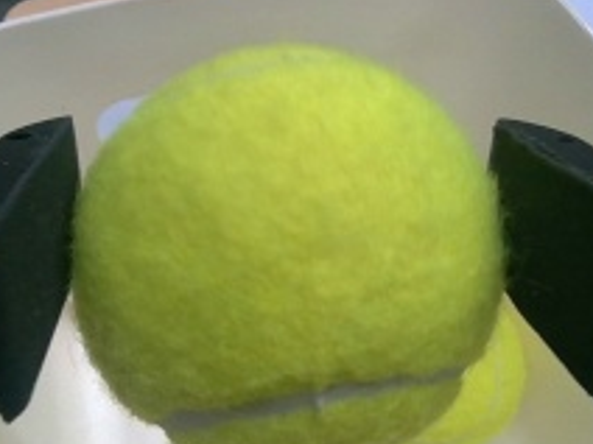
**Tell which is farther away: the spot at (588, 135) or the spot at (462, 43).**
the spot at (462, 43)

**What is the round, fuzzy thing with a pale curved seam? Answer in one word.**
Ball

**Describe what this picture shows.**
A gripper with two dark fingers is around a yellow-green tennis ball above a pale container, with another similar ball partly visible below it.

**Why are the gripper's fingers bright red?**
They aren't red; the gripper's fingers are dark, close to black.

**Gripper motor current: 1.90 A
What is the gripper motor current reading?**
1.90 A

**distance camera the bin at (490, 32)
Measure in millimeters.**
approx. 189 mm

